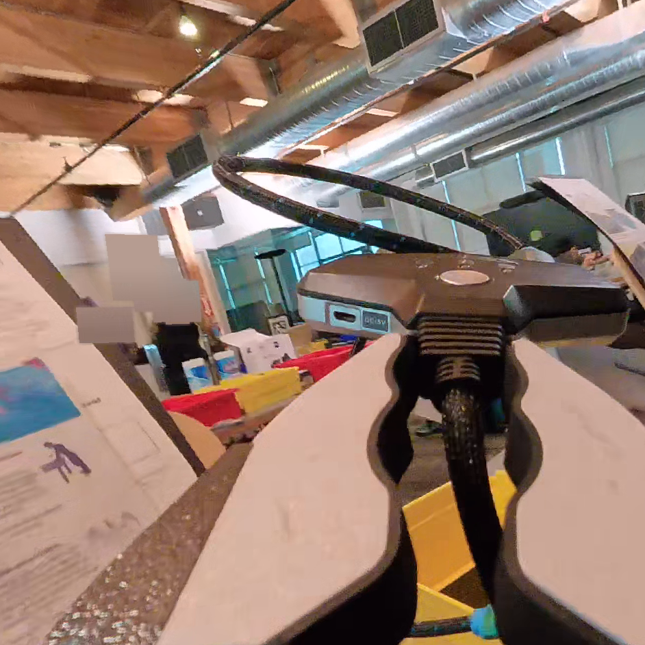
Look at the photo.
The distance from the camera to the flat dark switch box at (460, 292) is 15.2 cm.
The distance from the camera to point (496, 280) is 15.8 cm.
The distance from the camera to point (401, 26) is 394.6 cm.
